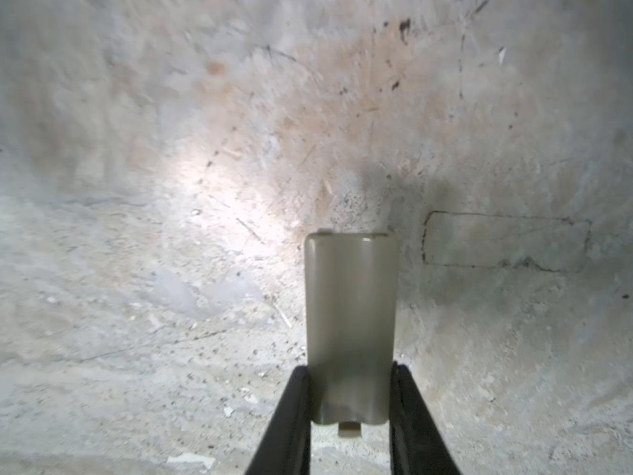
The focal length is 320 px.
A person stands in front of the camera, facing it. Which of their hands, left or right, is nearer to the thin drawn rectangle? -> left
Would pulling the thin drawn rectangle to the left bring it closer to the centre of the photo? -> yes
